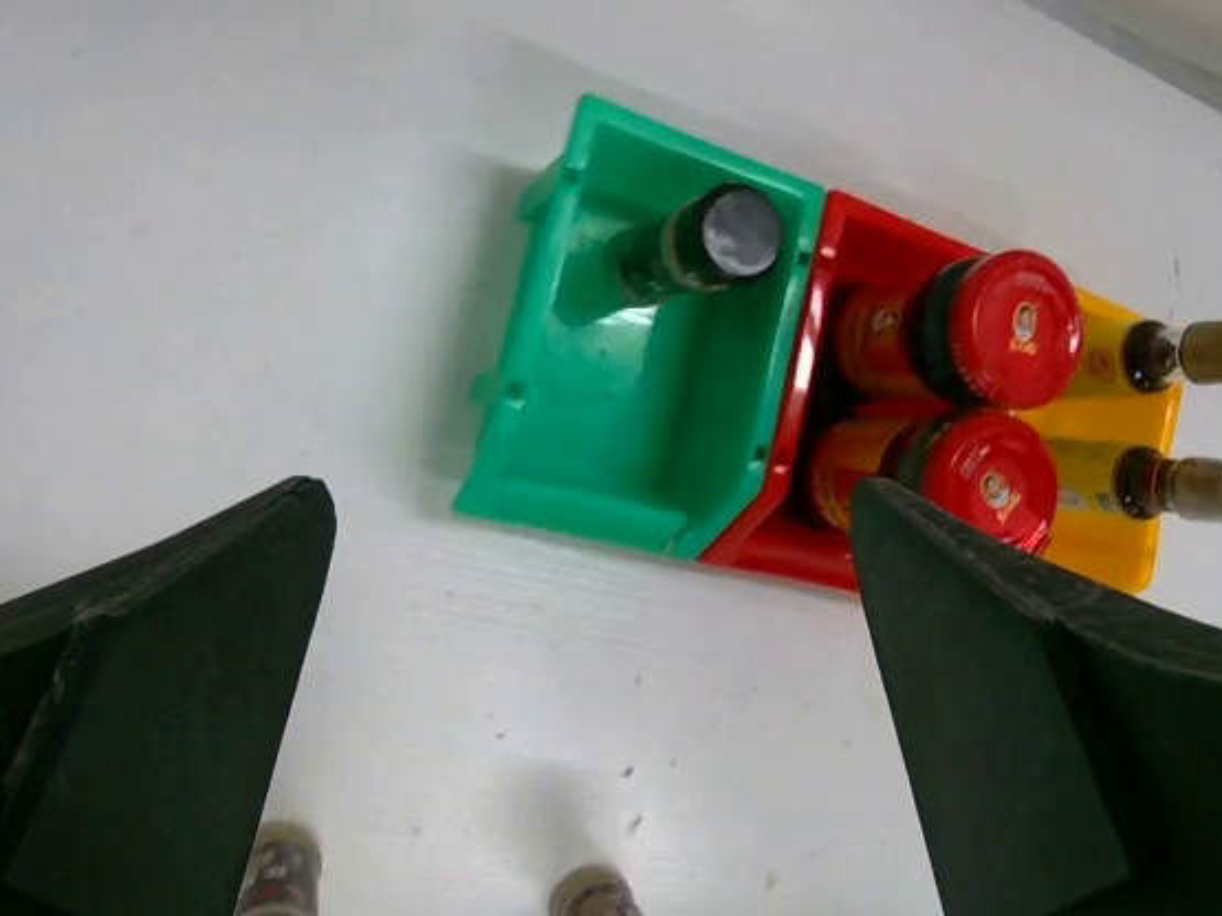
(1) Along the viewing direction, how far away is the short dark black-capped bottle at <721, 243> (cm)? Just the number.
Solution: 33.4
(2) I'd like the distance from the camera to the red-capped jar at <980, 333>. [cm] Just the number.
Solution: 34.1
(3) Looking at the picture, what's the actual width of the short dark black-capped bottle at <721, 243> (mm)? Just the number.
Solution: 35
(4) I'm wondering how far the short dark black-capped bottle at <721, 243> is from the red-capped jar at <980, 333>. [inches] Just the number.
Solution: 4.3
